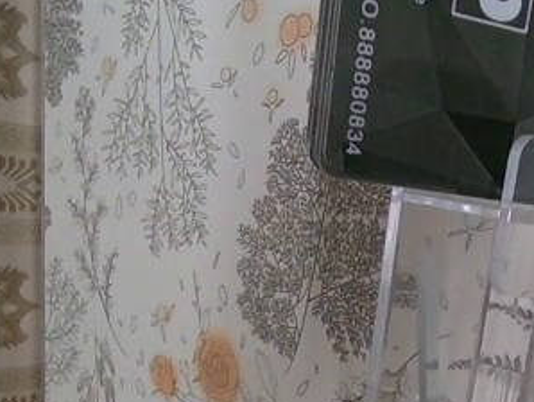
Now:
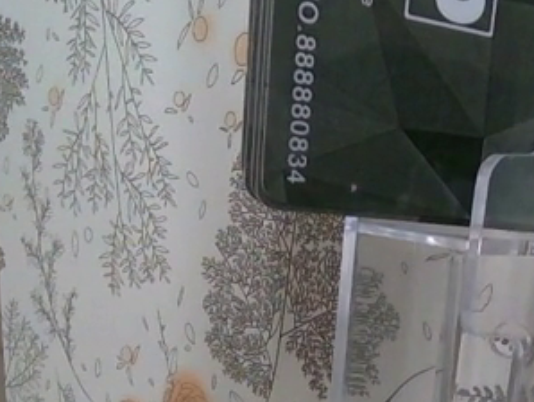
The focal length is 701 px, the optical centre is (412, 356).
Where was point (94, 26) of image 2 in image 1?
[148, 1]
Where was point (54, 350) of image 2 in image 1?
[93, 306]
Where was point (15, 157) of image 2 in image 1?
[66, 122]
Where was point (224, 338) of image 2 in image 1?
[255, 301]
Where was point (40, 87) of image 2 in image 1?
[94, 57]
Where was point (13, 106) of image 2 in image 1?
[67, 74]
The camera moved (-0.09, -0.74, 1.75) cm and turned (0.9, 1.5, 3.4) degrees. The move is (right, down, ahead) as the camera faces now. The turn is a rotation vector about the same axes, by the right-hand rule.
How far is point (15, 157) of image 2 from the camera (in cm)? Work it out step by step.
Same point in image 1: (66, 122)
Lens distortion: too large to triangulate
Estimated depth ≈ 32.9 cm
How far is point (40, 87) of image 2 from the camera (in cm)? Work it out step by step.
Same point in image 1: (94, 57)
Lens distortion: too large to triangulate
Estimated depth ≈ 31.1 cm
